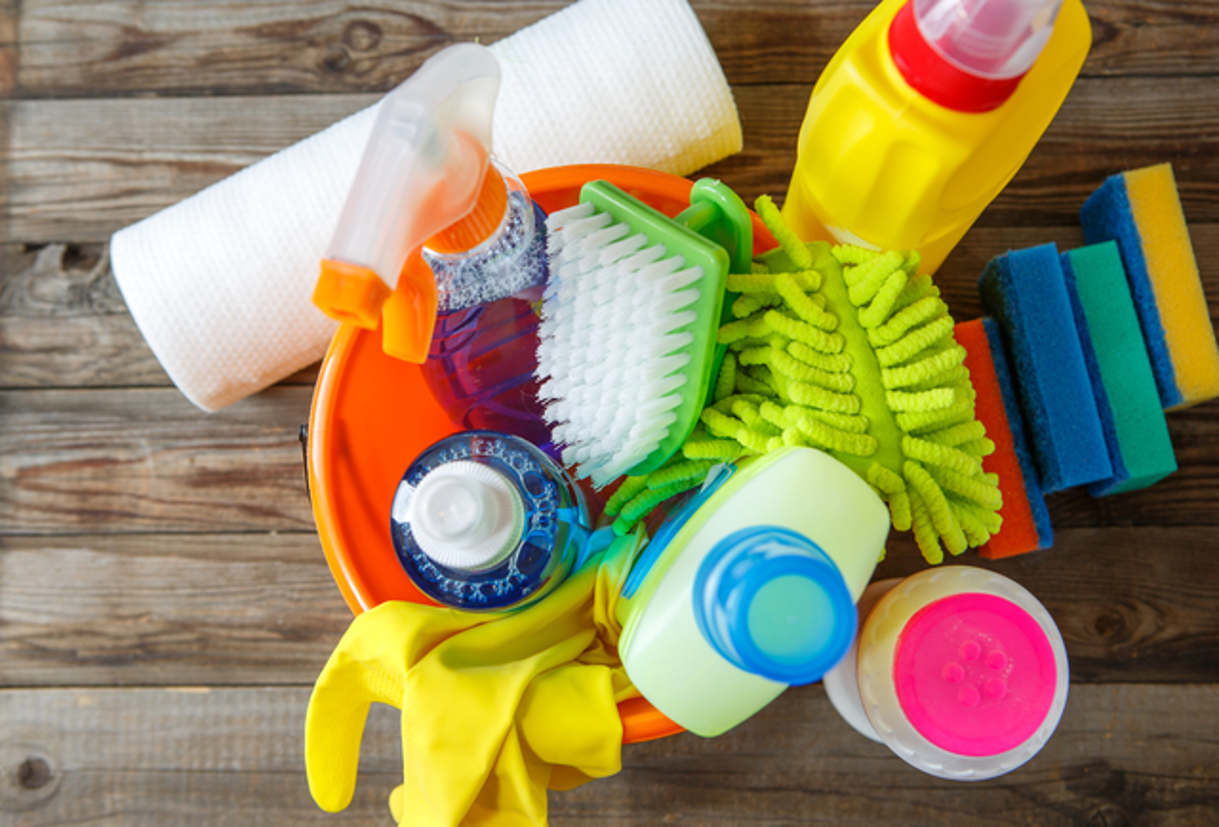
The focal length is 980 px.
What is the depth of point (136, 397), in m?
0.501
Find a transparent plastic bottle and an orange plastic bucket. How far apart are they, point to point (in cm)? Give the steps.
Transparent plastic bottle: pixel (444, 246), depth ≈ 29.2 cm
Orange plastic bucket: pixel (410, 422), depth ≈ 39.9 cm
Gap in the image plane ≈ 6.2 cm
Depth gap = 39.9 - 29.2 = 10.7 cm
Total distance = √(gap in the image plane² + depth gap²) = √(6.2² + 10.7²) = 12.4 cm
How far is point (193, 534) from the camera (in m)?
0.500
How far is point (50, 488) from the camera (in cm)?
50.6
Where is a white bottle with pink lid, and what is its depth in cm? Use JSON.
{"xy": [953, 673], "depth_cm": 32.1}
